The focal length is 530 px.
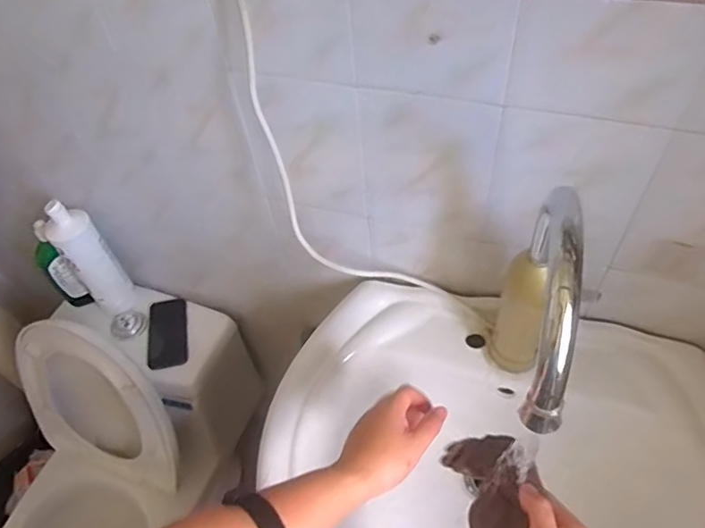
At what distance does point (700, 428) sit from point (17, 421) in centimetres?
143.9

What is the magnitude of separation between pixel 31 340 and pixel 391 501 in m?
0.67

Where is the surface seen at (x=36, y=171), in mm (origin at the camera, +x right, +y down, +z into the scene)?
(-544, -160, 911)

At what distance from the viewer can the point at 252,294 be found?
0.99 m

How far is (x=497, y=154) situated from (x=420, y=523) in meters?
0.48

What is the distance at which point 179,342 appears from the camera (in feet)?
3.23

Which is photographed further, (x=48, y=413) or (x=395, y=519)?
(x=48, y=413)

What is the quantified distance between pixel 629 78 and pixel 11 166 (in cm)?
90.6

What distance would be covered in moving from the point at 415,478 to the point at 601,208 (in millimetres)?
426

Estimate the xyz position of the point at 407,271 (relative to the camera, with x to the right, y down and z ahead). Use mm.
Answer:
(80, 10, 769)

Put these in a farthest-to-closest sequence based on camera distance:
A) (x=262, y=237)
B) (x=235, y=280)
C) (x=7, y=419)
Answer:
(x=7, y=419) → (x=235, y=280) → (x=262, y=237)

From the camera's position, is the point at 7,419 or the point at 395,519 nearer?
the point at 395,519

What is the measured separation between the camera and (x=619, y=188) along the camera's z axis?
536 millimetres

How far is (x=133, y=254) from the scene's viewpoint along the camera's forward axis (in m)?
0.97

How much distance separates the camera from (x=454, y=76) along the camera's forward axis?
50.6 centimetres

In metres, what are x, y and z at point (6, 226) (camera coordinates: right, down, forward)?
(-0.643, -0.070, 0.986)

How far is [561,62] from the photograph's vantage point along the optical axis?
47.1 cm

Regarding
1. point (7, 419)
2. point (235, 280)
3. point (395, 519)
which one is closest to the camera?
point (395, 519)

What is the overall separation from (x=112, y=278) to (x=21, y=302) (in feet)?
0.99

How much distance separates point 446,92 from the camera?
52.3 centimetres

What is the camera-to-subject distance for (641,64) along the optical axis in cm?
45.1

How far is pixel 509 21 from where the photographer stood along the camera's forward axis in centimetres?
45.8
